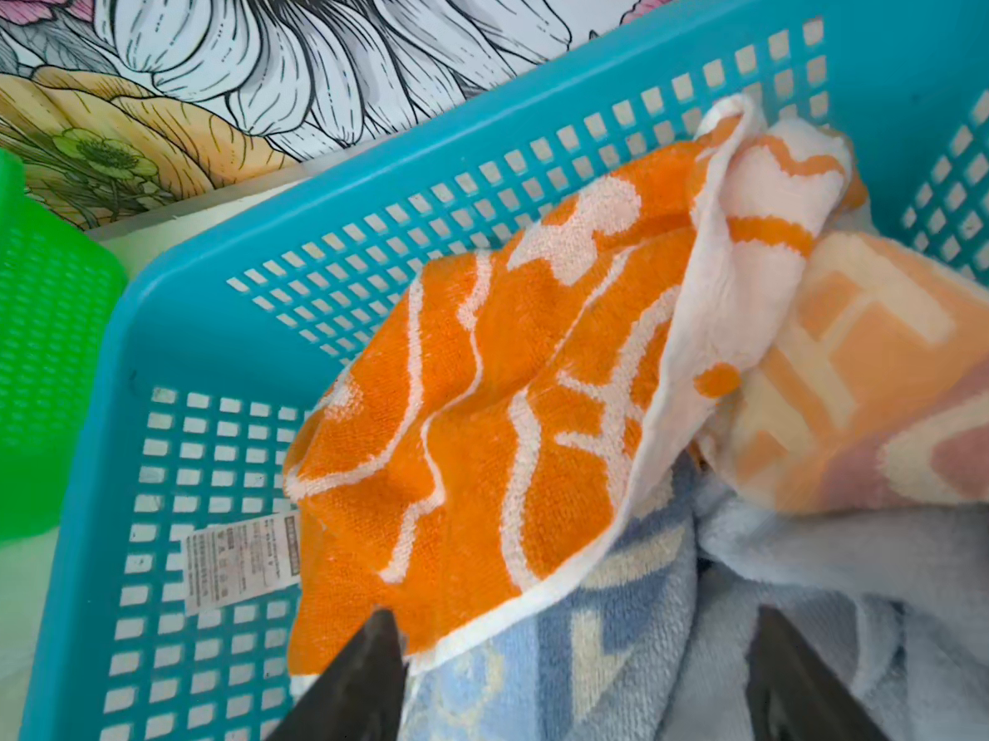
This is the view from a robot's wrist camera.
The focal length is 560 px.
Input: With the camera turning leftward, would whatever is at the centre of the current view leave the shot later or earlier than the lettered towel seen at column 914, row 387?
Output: Later.
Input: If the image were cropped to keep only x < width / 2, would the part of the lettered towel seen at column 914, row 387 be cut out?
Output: Yes.
